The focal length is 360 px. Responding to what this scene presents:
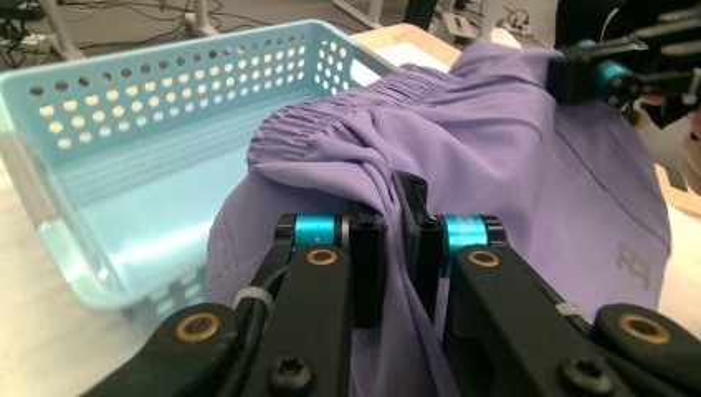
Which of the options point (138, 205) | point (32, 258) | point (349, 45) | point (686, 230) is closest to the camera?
point (32, 258)

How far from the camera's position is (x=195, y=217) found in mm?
291

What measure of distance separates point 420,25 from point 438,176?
1.390 meters

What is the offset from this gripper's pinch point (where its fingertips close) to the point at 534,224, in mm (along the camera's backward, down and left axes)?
(-36, 3, -67)

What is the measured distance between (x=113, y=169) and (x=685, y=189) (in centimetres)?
67.4

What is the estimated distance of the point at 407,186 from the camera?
0.097 meters

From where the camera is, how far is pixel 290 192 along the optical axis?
0.106m

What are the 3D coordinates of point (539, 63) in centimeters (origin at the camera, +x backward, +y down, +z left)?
(-18.0, -6.8, -9.5)

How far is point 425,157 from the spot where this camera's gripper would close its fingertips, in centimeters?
2.9

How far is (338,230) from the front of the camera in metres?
0.086

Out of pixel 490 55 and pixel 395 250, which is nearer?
pixel 395 250

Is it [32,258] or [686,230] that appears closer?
[32,258]

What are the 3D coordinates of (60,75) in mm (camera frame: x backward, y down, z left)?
(-260, -90, 212)

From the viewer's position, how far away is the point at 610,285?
6.12 inches

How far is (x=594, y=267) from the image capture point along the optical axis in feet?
0.517

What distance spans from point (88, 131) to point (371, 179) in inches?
11.87

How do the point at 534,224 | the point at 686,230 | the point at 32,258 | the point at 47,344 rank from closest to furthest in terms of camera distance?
the point at 534,224, the point at 47,344, the point at 32,258, the point at 686,230

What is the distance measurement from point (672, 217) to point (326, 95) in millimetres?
423

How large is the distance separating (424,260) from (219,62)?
32.5 cm

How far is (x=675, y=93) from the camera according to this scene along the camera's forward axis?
0.167 metres

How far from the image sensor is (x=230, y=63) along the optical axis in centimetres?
34.9

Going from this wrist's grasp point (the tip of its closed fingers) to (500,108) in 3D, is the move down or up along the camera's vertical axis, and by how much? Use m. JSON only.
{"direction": "up", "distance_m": 0.048}

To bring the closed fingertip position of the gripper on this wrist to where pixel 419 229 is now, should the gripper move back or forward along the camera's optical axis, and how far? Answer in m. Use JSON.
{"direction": "back", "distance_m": 0.033}

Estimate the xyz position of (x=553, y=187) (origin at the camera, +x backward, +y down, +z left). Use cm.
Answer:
(-16.7, -0.5, -9.5)

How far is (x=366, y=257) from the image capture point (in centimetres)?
8.4

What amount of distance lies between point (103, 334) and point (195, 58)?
0.768 ft
